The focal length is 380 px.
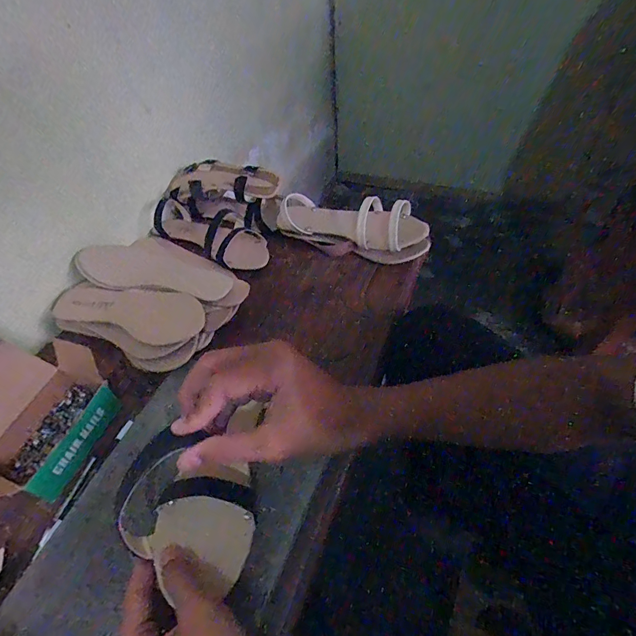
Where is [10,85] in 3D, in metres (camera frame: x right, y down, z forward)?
(-0.353, -0.267, 0.437)

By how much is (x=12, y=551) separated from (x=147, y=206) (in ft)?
1.653

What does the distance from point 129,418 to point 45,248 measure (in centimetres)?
26.2

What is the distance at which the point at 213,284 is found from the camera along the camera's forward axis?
503mm

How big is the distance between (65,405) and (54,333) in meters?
0.125

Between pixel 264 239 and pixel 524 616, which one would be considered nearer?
pixel 524 616

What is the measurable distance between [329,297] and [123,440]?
309 millimetres

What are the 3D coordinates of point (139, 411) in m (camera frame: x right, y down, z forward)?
(-0.208, 0.109, 0.444)

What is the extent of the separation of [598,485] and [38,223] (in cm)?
67.5

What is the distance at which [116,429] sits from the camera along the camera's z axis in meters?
0.431

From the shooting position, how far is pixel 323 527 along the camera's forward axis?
33.6 centimetres

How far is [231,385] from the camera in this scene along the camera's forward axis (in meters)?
0.256

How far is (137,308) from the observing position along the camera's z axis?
1.601ft

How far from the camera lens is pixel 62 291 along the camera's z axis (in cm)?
52.1

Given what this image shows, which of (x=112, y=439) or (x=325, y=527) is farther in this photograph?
(x=112, y=439)

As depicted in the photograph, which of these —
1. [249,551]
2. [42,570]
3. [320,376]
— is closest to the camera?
[320,376]

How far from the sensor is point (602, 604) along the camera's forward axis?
0.284 metres

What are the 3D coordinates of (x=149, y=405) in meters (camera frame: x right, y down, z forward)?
(-0.198, 0.102, 0.445)

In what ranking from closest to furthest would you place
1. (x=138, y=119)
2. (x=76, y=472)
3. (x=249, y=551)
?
1. (x=249, y=551)
2. (x=76, y=472)
3. (x=138, y=119)

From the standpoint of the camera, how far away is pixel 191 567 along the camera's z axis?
0.954 feet

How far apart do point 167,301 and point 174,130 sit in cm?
37.3

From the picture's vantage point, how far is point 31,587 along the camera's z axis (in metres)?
0.333

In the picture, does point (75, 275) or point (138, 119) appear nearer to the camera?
point (75, 275)
